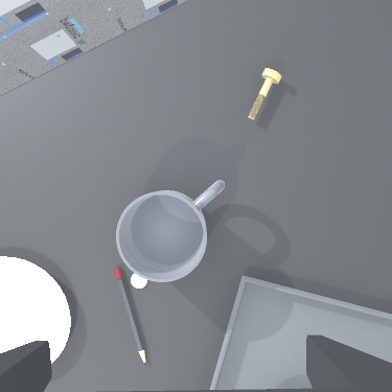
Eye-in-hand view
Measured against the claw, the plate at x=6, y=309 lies left.
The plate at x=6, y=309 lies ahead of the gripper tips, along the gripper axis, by 34 centimetres.
